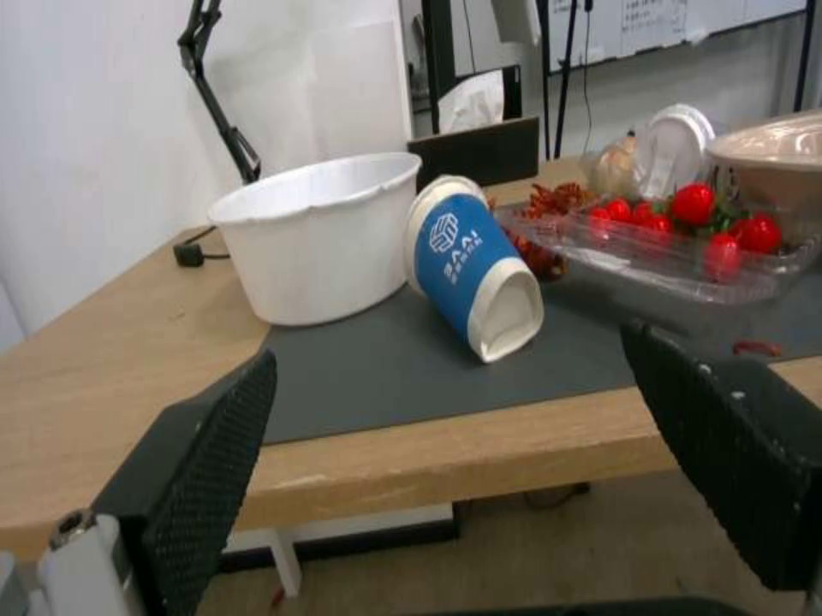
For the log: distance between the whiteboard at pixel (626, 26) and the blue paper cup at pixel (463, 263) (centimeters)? roughly 262 cm
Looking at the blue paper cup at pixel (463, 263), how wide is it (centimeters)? roughly 8 cm
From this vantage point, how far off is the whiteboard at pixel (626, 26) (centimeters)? roughly 232 cm
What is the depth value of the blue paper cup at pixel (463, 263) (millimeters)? roughly 301 mm
